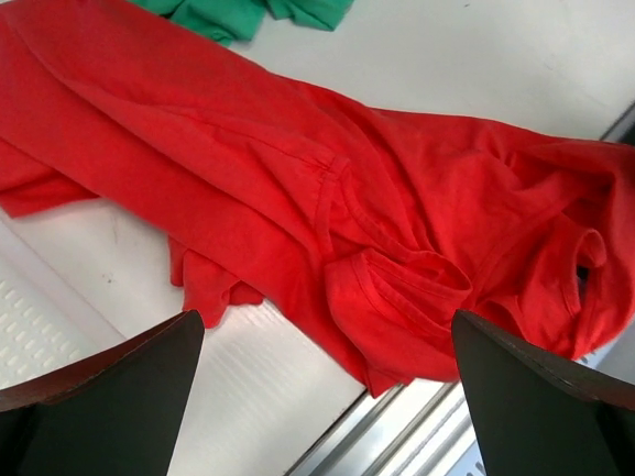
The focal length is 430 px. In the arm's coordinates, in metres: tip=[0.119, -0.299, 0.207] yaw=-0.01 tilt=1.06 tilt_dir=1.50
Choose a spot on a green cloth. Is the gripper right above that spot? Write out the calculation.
Green cloth: pixel (223, 21)
Where the gripper would land: (304, 335)
Offset right in the image: about -0.071 m
Offset up in the image: about 0.258 m
Image right, in the arm's axes = (cos(yaw), sin(yaw)) = (cos(-0.01), sin(-0.01)) = (1.000, -0.010)
Image up, in the arm's axes = (-sin(yaw), cos(yaw)) = (0.010, 1.000)
Move = offset right * image right + offset up * image up = -0.071 * (1.000, -0.010) + 0.258 * (0.010, 1.000) = (-0.068, 0.259) m
New position = tip + move = (0.119, -0.299) + (-0.068, 0.259) = (0.051, -0.040) m
Distance to move = sqrt((-0.068)^2 + 0.259^2) = 0.268 m
Lined up (within 0.02 m)? 0.268 >= 0.02, so no
